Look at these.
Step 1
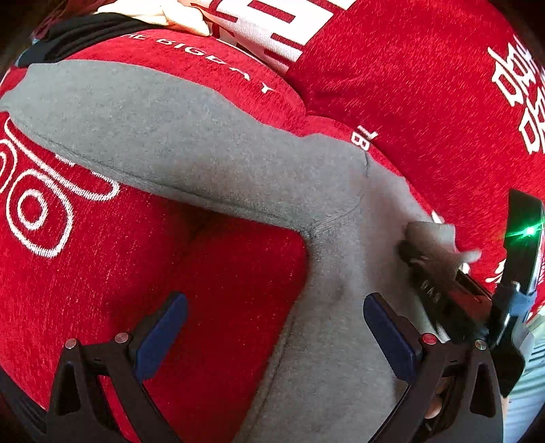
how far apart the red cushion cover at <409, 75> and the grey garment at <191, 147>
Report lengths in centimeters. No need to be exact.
approx. 32 centimeters
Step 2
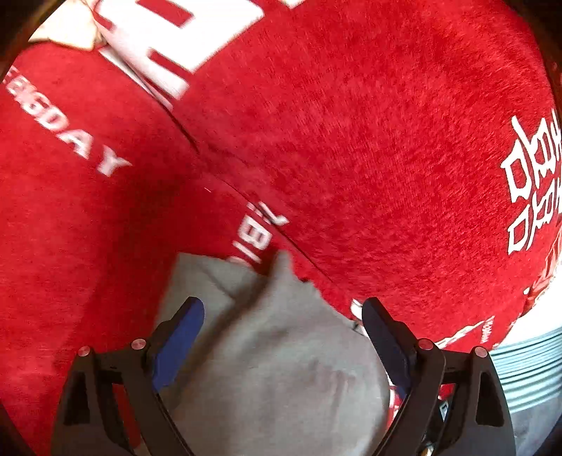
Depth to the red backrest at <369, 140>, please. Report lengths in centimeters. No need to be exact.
approx. 16 centimeters
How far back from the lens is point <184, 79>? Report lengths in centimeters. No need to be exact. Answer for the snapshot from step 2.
approx. 14 centimeters
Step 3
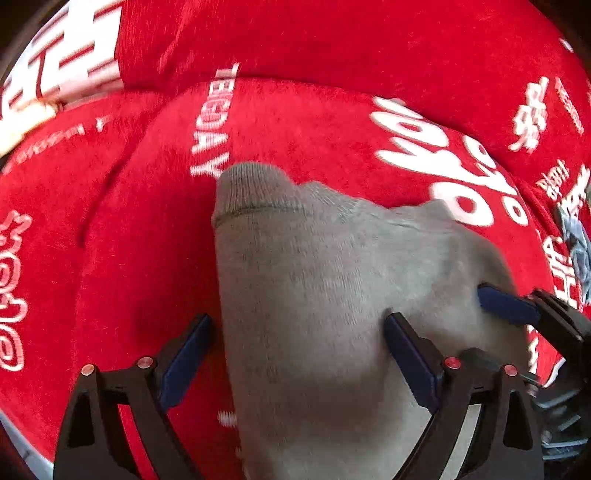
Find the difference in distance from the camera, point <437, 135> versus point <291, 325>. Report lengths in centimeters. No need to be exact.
approx. 19 centimeters
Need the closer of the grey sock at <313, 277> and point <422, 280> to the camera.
the grey sock at <313, 277>
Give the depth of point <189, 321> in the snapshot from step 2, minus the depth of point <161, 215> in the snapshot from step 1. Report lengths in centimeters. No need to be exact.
-3 centimeters
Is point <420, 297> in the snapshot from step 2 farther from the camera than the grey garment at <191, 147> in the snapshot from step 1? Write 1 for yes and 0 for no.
1
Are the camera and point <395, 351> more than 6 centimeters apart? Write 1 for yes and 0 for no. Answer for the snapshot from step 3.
1
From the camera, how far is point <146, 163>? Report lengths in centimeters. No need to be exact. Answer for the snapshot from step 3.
approx. 16 centimeters
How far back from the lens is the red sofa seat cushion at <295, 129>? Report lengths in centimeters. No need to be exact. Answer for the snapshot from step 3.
approx. 19 centimeters
